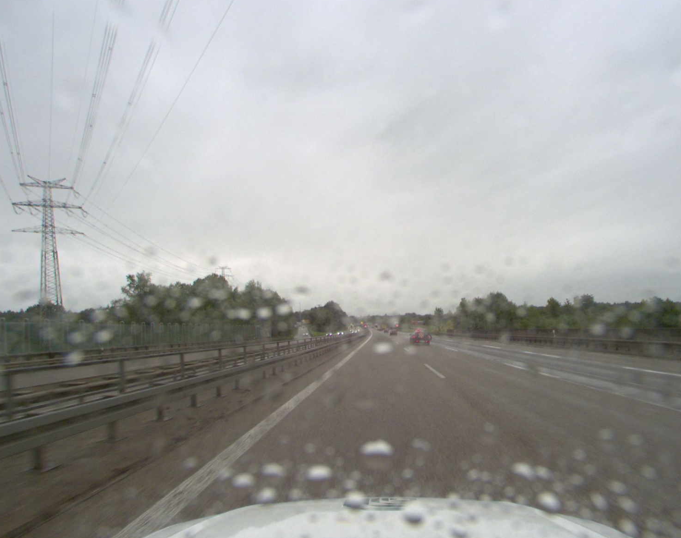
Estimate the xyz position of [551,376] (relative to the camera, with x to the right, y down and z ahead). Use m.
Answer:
(6.97, 3.48, 13.92)

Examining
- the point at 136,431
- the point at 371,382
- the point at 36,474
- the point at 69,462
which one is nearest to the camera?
the point at 36,474

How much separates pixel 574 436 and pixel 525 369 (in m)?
11.9

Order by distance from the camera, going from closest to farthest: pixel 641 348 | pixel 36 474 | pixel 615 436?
pixel 36 474, pixel 615 436, pixel 641 348

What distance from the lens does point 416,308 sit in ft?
142

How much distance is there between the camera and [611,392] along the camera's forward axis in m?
10.1

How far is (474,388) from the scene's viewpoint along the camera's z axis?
11.5 m

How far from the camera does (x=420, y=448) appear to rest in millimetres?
5629

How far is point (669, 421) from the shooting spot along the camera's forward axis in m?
6.71

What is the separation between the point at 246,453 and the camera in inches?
220

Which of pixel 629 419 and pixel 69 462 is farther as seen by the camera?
pixel 629 419

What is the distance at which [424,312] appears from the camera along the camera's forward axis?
43.1 m

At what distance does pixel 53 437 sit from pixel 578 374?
49.8ft

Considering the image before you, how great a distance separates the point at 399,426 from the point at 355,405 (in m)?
2.22

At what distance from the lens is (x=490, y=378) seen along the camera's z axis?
13754 millimetres

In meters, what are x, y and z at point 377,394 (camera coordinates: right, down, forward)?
(0.94, 3.06, 10.77)

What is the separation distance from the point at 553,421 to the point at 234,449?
5.10 metres

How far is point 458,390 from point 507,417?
3.68 m

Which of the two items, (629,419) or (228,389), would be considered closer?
(629,419)

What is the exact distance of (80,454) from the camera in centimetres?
546

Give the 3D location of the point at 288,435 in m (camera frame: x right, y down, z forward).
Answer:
(-0.77, 2.46, 6.53)

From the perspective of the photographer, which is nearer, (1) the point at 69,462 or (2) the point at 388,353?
(1) the point at 69,462

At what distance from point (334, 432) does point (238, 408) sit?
8.93 ft
